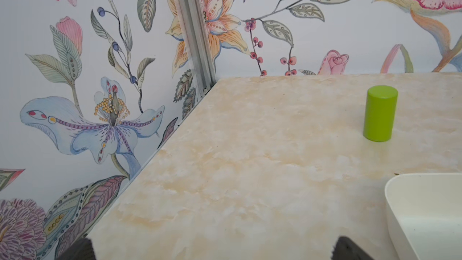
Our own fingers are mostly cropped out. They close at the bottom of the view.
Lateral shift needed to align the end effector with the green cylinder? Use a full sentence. The left/right displacement of the green cylinder relative to the tool tip is 18.4 cm right.
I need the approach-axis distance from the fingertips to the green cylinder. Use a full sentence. Along where the gripper points, the separation between its tips and the green cylinder is 18.5 cm.
